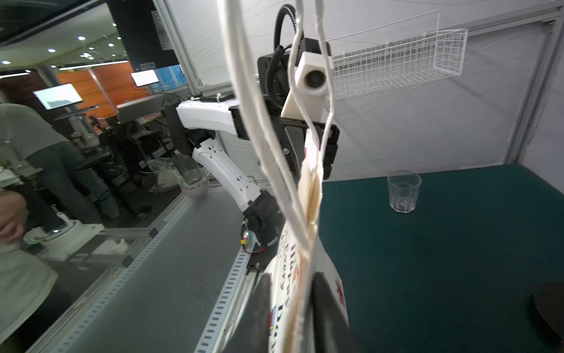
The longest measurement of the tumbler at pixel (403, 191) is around 4.5 inches.
